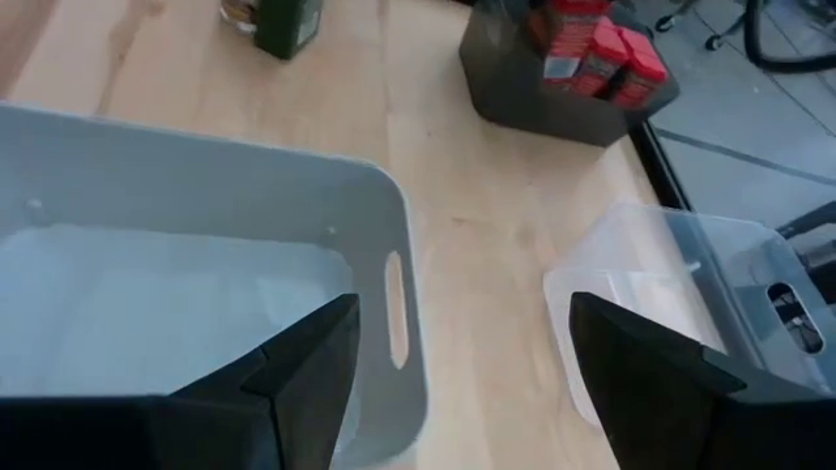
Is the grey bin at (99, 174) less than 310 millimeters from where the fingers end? yes
